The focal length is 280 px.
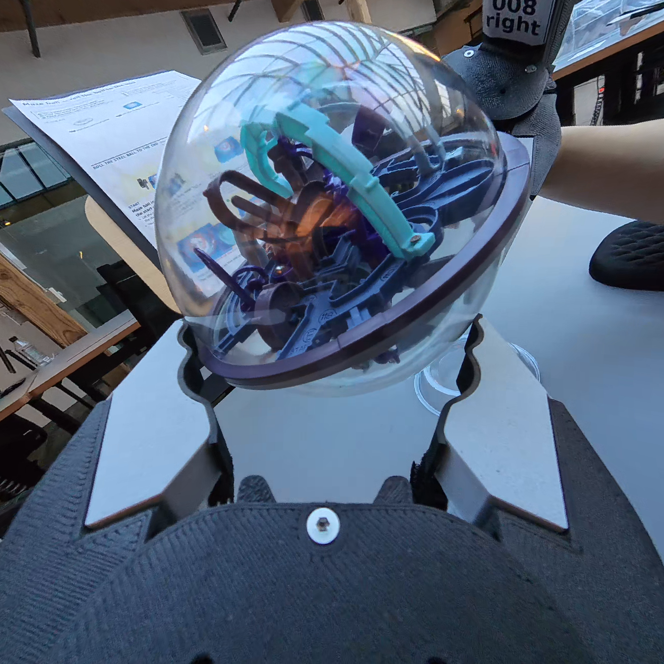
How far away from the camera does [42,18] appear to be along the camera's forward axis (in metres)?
2.714

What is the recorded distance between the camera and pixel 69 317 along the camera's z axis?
207.2cm

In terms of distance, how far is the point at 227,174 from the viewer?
0.095 metres

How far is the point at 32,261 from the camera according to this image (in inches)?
115.15

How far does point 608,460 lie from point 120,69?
4.935 metres

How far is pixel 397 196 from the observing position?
0.088 meters

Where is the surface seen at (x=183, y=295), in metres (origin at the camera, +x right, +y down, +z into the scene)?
(-0.058, -0.014, 0.108)

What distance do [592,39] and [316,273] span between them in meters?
2.141

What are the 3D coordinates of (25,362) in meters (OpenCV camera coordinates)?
(-2.090, 0.211, 1.897)

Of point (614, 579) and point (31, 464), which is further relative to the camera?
point (31, 464)

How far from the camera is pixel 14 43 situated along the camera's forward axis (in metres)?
2.624

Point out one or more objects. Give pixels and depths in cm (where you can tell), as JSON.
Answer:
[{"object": "printed instruction sheet", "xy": [108, 126], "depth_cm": 43.3}, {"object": "grey table", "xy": [574, 359], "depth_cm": 24.5}, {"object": "maze ball", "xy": [323, 201], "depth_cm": 9.1}, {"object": "small shiny ball", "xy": [277, 270], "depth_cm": 9.4}, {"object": "clear round stand", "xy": [431, 384]}]

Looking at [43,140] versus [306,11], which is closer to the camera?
[43,140]

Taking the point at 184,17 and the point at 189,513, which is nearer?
the point at 189,513

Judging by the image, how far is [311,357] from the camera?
0.083 m

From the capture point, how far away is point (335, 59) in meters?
0.095

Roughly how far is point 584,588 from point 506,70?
241 millimetres

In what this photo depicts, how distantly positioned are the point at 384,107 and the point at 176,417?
11.5cm
